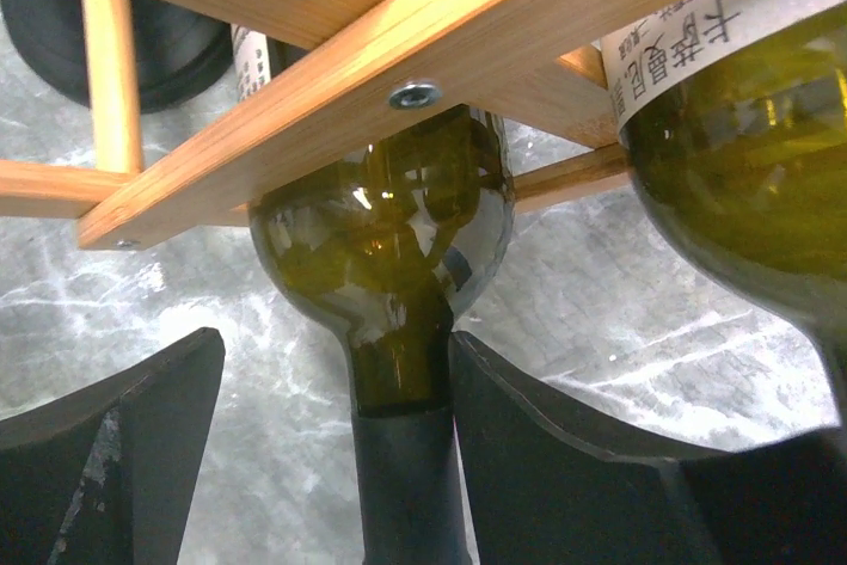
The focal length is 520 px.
Prompt: Looking at the image, how far left or right of the fingertips is the bottle located at [726, 68]? (in meters)
Response: 0.057 to the right

Prompt: How far is the light wooden wine rack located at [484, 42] laterally from where the fingertips are? (in meters)
Response: 0.022 to the right

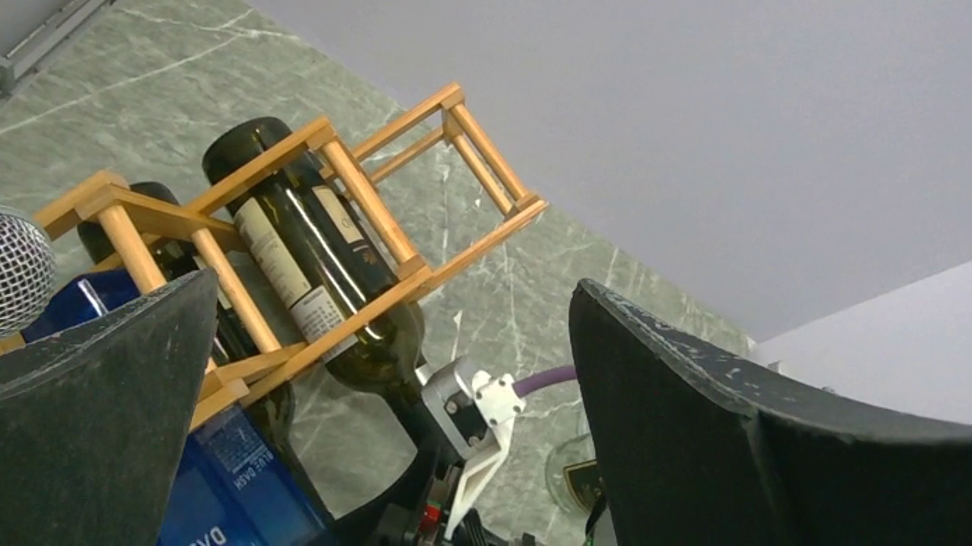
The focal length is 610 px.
Prompt: Looking at the image, how far left or right of the fingertips is the bottle located at [325, 269]? (in meters)
Response: 0.058 to the left

Prompt: How far is the light wooden wine rack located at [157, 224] laterally from where the fingertips are? (in meters)
Response: 0.144 to the left

